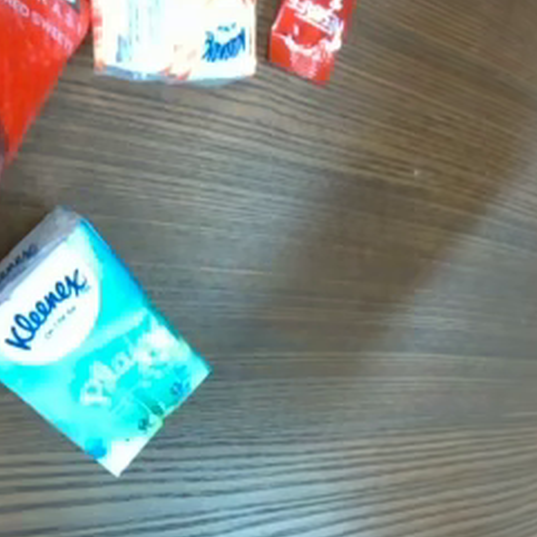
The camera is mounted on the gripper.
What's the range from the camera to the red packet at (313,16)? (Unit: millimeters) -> That's 259 millimeters.
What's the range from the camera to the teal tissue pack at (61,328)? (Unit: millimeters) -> That's 211 millimeters.
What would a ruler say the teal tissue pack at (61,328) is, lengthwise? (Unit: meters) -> About 0.072 meters.
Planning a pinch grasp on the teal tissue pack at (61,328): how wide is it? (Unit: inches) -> About 1.9 inches, judging by the image.
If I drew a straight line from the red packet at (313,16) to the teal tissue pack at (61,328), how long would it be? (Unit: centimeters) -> They're about 14.6 centimeters apart.
